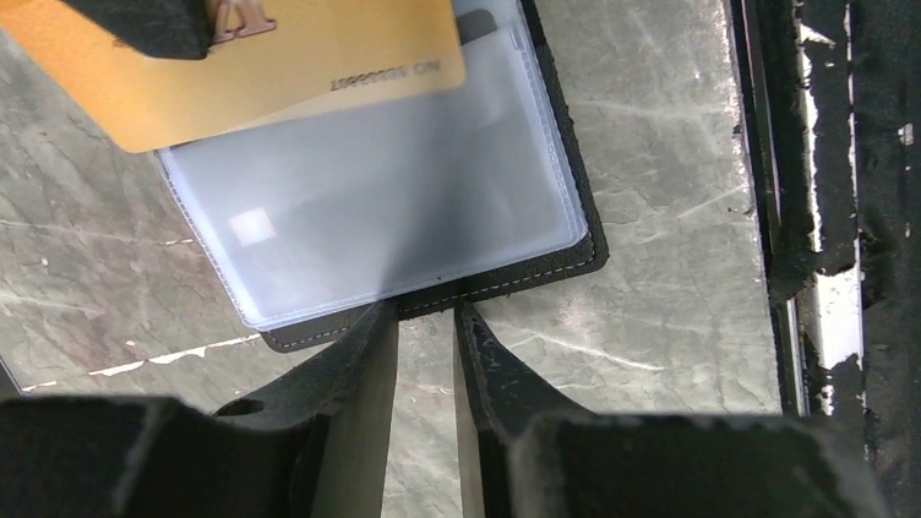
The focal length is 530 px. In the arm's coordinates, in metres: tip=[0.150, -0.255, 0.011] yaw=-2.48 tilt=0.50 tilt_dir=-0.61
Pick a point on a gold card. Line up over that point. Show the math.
Gold card: at (336, 23)
Going straight down, the gripper lands at: (426, 310)
Gap right in the image ≈ -0.014 m
Gap up in the image ≈ 0.074 m
Image right, in the arm's axes = (cos(yaw), sin(yaw)) = (cos(-2.48), sin(-2.48)) = (-0.789, -0.614)
Image up, in the arm's axes = (-sin(yaw), cos(yaw)) = (0.614, -0.789)
Move = gap right * image right + gap up * image up = -0.014 * (-0.789, -0.614) + 0.074 * (0.614, -0.789) = (0.056, -0.050) m
Target = tip + move = (0.150, -0.255) + (0.056, -0.050) = (0.206, -0.305) m
Distance to move = sqrt(0.056^2 + (-0.050)^2) = 0.075 m
Lined up already (within 0.02 m)? 0.075 >= 0.02, so no
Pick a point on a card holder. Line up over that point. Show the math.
Card holder: at (415, 201)
Going straight down, the gripper lands at: (426, 310)
Gap right in the image ≈ -0.001 m
Gap up in the image ≈ 0.035 m
Image right, in the arm's axes = (cos(yaw), sin(yaw)) = (cos(-2.48), sin(-2.48)) = (-0.789, -0.614)
Image up, in the arm's axes = (-sin(yaw), cos(yaw)) = (0.614, -0.789)
Move = gap right * image right + gap up * image up = -0.001 * (-0.789, -0.614) + 0.035 * (0.614, -0.789) = (0.022, -0.027) m
Target = tip + move = (0.150, -0.255) + (0.022, -0.027) = (0.172, -0.282) m
Distance to move = sqrt(0.022^2 + (-0.027)^2) = 0.035 m
Lined up already (within 0.02 m)? 0.035 >= 0.02, so no
